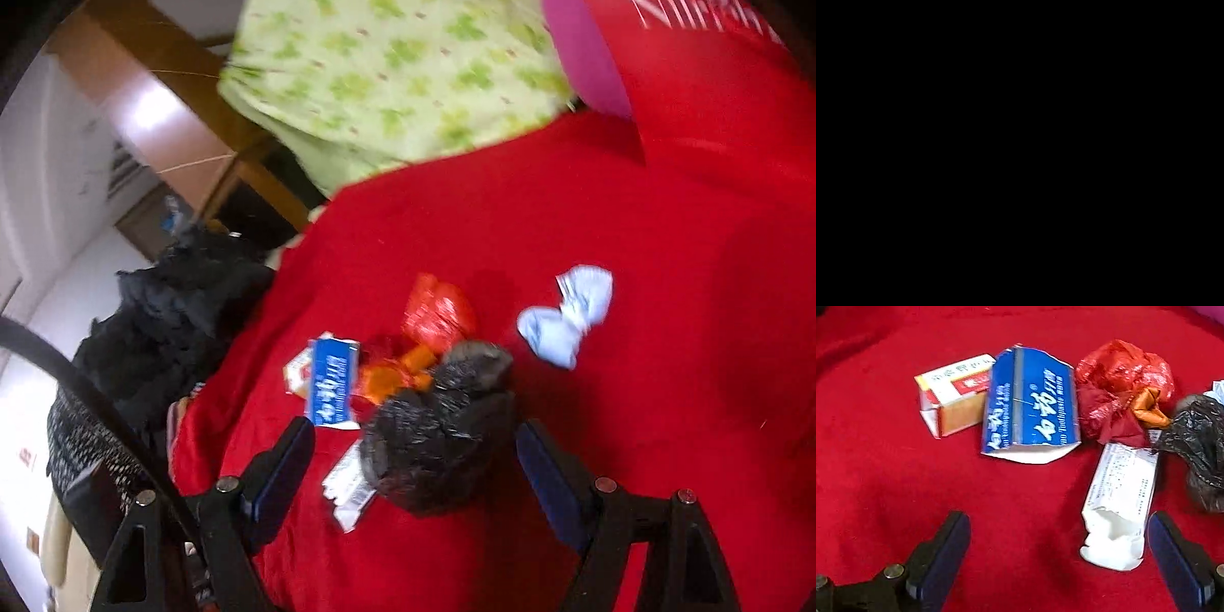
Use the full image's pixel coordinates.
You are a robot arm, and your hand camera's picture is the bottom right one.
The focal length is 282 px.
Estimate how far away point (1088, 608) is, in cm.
15.7
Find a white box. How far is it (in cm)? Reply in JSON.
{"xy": [1122, 506], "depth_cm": 17.3}
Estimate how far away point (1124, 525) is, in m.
0.168
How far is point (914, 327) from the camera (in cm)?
41.4
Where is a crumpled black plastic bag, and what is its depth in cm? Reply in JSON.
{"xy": [1213, 451], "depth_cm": 17.7}
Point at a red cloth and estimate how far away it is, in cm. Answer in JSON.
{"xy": [828, 470], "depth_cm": 20.4}
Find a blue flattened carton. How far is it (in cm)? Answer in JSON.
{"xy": [1028, 405], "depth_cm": 20.9}
